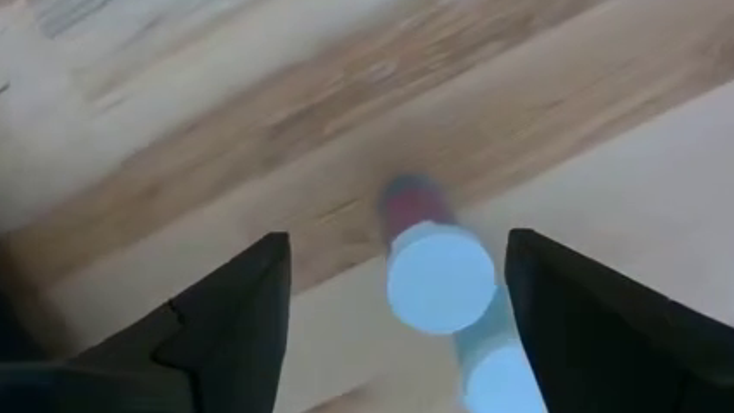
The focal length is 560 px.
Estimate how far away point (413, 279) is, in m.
0.133
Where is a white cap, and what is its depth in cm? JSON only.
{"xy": [439, 263], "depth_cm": 13.3}
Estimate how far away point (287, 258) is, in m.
0.098
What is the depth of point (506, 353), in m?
0.140
